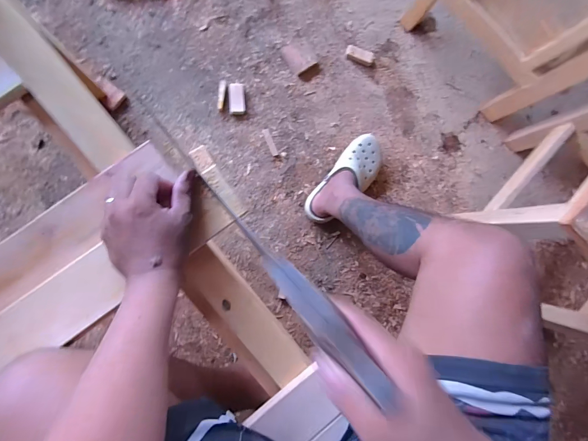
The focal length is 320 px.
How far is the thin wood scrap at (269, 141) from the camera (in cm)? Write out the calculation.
Opposite edges: (264, 129), (276, 156)
Real span ~ 8.1 cm
Span in the image = sqrt((276 - 264)**2 + (156 - 129)**2) = 30 px
Distance = focal length * real span / span in the image = 320 * 8.1 / 30 = 86.4 cm
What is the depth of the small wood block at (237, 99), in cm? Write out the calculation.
Opposite edges: (236, 83), (237, 115)
Real span ~ 8.4 cm
Span in the image = sqrt((237 - 236)**2 + (115 - 83)**2) = 32 px
Distance = focal length * real span / span in the image = 320 * 8.4 / 32 = 84.0 cm
